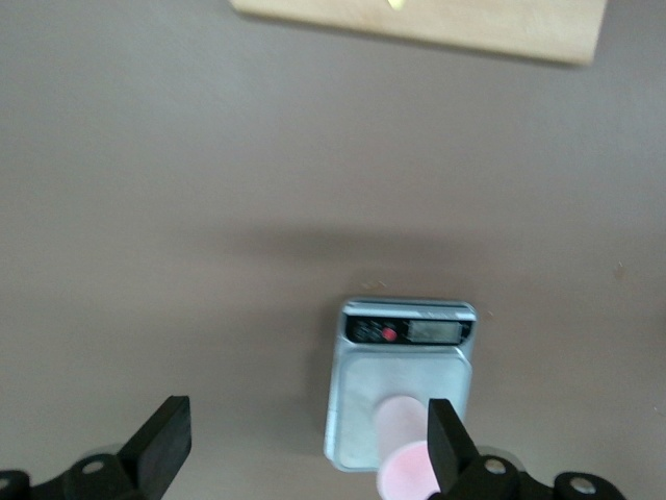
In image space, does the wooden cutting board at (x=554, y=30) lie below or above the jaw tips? The wooden cutting board at (x=554, y=30) appears above the jaw tips in the picture.
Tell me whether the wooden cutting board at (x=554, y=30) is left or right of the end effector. Right, no doubt.
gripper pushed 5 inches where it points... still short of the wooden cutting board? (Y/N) Y
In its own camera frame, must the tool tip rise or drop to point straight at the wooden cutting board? Up, toward the wooden cutting board.
